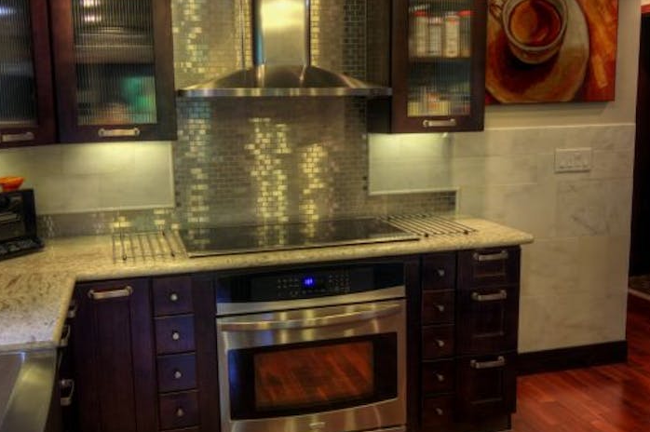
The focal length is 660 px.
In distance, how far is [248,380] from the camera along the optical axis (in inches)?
103

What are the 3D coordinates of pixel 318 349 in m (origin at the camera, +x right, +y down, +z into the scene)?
(-0.03, 0.54, 2.68)

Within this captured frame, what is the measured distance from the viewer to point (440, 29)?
2986mm

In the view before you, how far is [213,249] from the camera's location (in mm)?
2618

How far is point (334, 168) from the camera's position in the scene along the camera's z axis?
322cm

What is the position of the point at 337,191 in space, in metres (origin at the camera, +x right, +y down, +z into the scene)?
(0.06, -0.12, 3.25)

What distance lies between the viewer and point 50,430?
1.44 metres

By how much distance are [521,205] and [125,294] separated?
216 centimetres

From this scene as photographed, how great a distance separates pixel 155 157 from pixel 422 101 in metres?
1.25

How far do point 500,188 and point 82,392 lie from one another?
2.28 metres

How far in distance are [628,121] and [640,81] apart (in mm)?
1583

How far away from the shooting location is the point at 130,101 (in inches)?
106

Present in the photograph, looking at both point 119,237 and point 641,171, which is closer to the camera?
point 119,237

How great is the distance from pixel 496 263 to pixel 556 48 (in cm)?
132

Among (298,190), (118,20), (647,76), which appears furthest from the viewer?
(647,76)

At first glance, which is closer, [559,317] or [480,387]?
[480,387]

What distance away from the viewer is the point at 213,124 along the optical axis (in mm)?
3001

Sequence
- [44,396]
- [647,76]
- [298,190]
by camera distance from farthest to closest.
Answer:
1. [647,76]
2. [298,190]
3. [44,396]

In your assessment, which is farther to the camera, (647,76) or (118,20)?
(647,76)

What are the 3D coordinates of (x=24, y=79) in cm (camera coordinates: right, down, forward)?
(-117, -53, 249)

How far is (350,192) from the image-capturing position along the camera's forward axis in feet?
10.7

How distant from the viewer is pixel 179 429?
2579 mm

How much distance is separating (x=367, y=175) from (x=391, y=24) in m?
0.75
